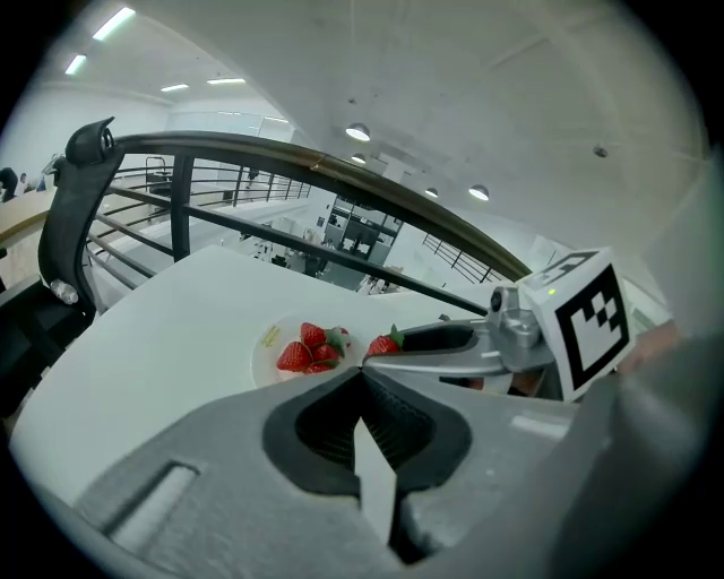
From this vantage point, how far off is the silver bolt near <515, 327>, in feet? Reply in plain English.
The silver bolt near <515, 327> has a depth from the camera of 0.3 ft.
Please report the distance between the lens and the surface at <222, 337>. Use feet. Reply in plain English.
The surface at <222, 337> has a depth from the camera of 0.6 ft.
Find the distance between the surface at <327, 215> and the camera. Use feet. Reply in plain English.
The surface at <327, 215> is at a depth of 22.4 ft.
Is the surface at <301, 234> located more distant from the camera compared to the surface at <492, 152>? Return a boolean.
true
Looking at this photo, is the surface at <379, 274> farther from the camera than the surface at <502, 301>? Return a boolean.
true
